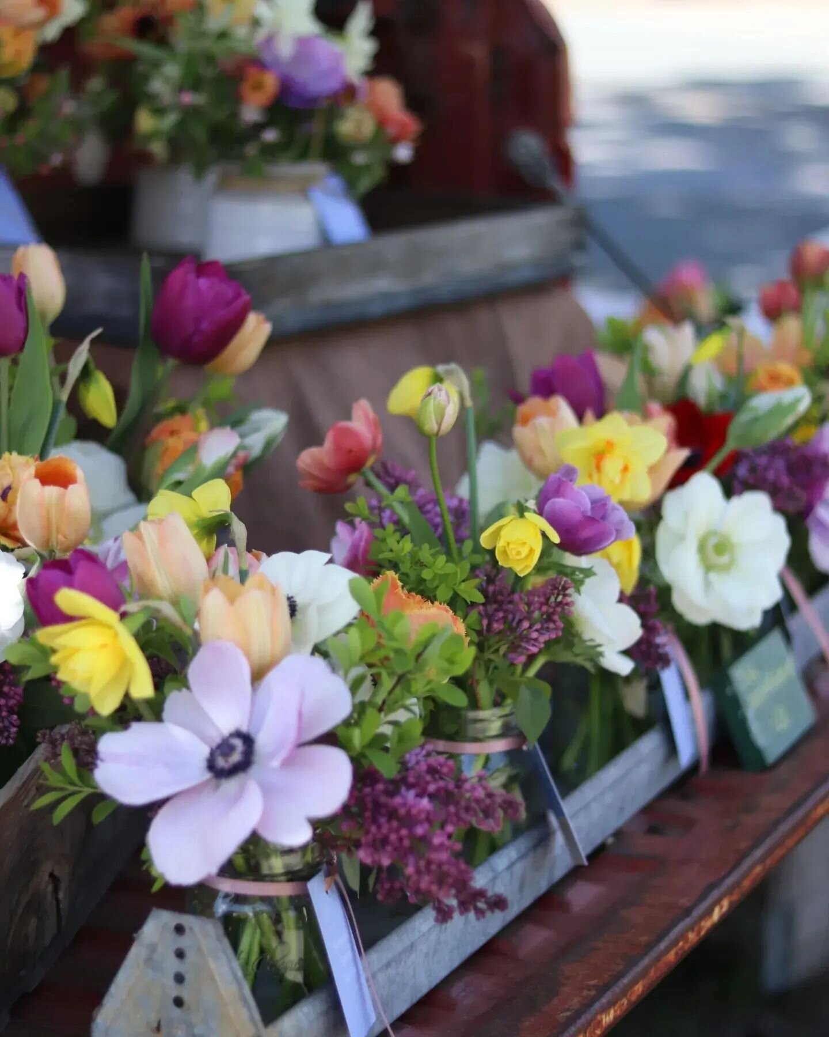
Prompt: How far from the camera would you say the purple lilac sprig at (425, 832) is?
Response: about 868 mm

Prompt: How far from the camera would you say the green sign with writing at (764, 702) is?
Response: about 1271 mm

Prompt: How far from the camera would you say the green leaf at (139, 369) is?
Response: about 1152 mm

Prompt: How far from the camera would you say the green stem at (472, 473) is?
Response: about 1039 mm

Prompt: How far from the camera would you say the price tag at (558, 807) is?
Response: about 1078 mm

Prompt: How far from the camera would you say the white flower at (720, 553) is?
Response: about 1173 mm

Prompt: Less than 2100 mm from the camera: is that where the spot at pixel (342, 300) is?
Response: yes

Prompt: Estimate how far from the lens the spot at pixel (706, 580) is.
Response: about 1173 mm

